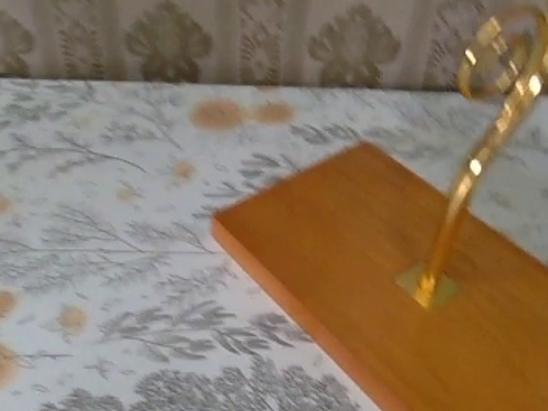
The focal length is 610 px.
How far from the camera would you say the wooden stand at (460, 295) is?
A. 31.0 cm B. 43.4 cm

A

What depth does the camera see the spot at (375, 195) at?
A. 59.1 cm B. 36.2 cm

B

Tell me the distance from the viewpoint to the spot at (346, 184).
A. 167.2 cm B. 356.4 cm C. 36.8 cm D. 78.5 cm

C

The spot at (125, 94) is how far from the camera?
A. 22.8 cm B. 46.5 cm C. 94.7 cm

B

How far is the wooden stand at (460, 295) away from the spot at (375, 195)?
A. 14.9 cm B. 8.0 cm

B

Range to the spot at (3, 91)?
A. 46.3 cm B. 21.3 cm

A

